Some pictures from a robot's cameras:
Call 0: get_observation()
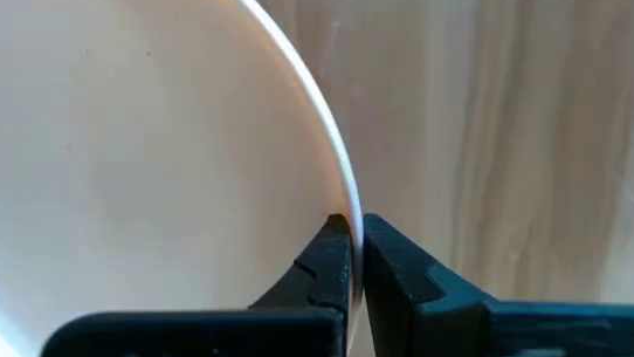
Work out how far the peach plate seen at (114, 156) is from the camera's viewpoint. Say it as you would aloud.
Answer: fifteen centimetres
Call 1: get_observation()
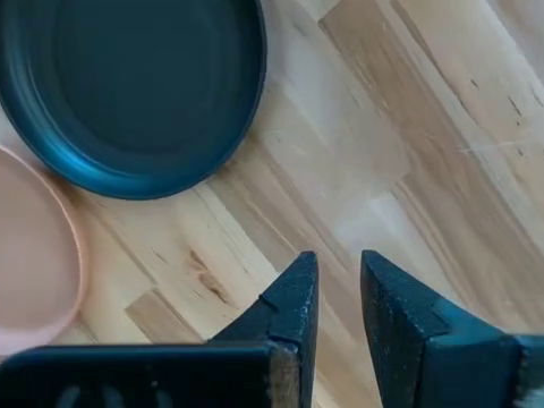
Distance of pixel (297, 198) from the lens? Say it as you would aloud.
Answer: twenty-seven centimetres
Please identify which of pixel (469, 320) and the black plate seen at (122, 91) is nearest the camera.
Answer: pixel (469, 320)
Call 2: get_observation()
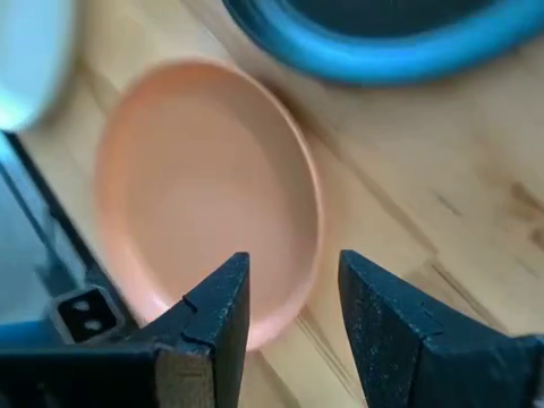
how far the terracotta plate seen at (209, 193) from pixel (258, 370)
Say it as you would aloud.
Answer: twelve centimetres
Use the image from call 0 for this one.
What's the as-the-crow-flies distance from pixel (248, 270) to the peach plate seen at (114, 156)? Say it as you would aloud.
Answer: seven centimetres
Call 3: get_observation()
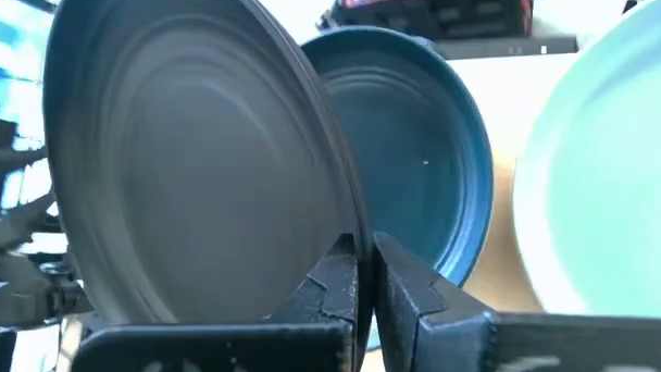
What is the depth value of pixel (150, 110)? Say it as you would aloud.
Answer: sixteen centimetres
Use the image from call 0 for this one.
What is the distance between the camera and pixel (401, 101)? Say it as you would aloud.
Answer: fourteen centimetres
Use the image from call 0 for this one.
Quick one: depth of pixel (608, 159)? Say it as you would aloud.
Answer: fifteen centimetres
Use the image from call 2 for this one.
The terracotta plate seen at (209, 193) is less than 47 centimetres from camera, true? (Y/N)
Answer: Y
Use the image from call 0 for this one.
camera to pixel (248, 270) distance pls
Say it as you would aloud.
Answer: fourteen centimetres
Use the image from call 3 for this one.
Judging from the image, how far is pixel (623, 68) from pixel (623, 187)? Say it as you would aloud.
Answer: five centimetres
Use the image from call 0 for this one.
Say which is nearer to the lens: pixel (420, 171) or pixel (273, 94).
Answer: pixel (273, 94)
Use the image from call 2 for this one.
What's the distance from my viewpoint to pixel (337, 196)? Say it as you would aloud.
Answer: twenty centimetres
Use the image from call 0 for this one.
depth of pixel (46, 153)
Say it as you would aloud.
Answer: fifteen centimetres
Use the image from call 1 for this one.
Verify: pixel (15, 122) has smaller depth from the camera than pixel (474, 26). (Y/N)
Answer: N
